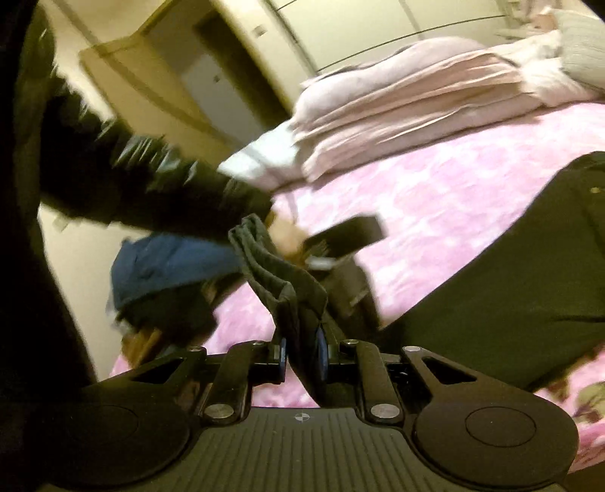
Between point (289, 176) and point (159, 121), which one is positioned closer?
point (289, 176)

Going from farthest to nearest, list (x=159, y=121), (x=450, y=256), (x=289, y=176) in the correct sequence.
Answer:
(x=159, y=121), (x=289, y=176), (x=450, y=256)

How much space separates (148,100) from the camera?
1803 millimetres

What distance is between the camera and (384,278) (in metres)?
0.455

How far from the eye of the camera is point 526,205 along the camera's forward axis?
1.208 ft

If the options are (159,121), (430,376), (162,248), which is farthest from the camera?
(159,121)

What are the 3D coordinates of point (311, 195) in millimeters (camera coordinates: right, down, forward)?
(57, -195, 854)

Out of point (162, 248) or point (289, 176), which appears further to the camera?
point (289, 176)

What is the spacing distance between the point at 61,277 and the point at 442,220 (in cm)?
173.5

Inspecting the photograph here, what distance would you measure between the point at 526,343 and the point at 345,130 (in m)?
0.771

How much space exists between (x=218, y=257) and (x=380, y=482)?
0.665 metres

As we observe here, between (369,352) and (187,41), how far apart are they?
3473 millimetres

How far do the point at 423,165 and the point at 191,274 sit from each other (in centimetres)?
63.0

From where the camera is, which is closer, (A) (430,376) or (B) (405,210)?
(A) (430,376)

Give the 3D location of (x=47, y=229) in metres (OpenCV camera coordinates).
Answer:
(-1.387, -0.169, 1.165)

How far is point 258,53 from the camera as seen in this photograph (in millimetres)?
1849

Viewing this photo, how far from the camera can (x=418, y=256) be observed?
445mm

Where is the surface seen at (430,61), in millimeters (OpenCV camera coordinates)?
(397, -570, 606)

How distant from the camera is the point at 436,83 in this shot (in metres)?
0.632

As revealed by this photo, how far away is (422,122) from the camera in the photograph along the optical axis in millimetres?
711

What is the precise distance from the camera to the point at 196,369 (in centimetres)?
7.7

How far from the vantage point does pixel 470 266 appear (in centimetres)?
36.1

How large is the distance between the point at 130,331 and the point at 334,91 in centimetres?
91.3
